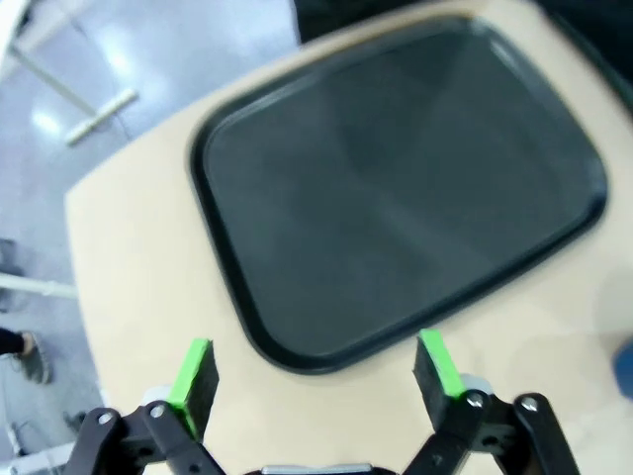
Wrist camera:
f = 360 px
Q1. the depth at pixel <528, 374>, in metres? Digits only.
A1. 0.232

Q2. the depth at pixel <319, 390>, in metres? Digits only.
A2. 0.259

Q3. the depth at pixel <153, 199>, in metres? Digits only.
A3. 0.326

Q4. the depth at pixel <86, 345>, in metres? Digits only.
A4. 1.296

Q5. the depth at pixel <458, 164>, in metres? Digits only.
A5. 0.278

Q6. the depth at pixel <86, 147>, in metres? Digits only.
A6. 1.546

